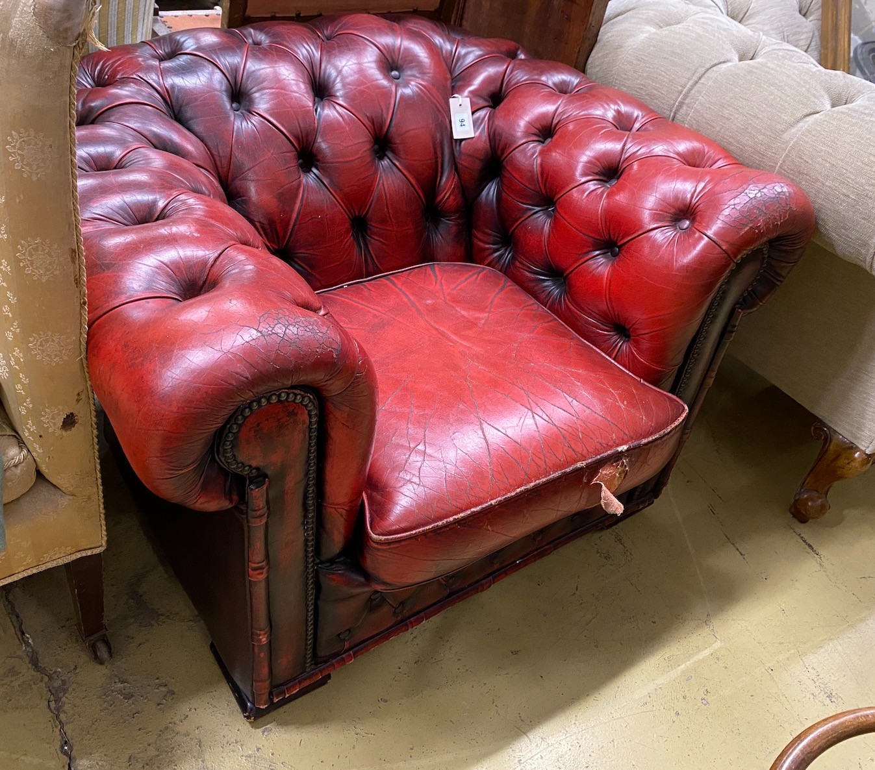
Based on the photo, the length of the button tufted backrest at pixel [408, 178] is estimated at 1.12 meters.
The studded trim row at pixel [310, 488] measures 0.11 meters across.
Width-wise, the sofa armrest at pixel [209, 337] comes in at 0.28 meters.
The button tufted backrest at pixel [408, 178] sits 2.04 meters from the camera.
